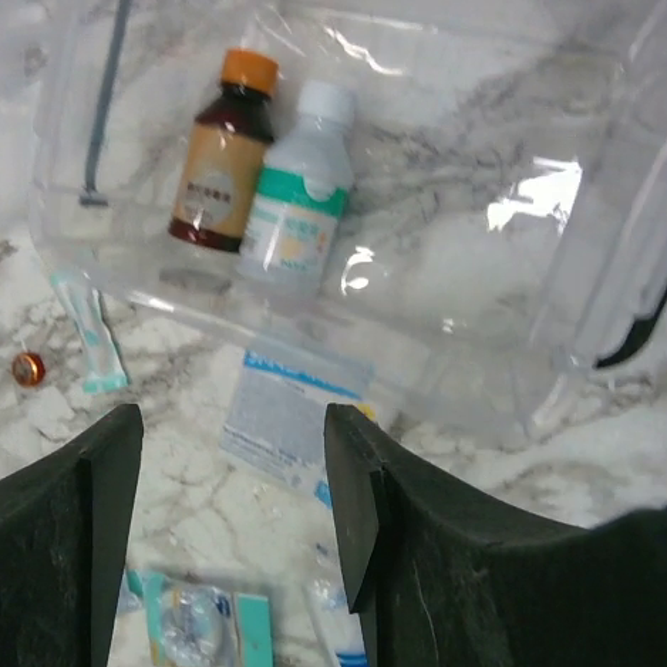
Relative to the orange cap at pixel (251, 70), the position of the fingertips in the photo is lower.
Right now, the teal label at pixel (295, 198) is 14.7 centimetres from the gripper tips.
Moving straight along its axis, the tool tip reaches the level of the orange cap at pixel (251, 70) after 19.8 centimetres.
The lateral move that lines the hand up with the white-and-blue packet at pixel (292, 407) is 2.7 centimetres right.
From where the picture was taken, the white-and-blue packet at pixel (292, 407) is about 31.1 centimetres away.
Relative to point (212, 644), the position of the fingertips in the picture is higher.
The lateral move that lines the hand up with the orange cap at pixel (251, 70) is 0.6 centimetres right.
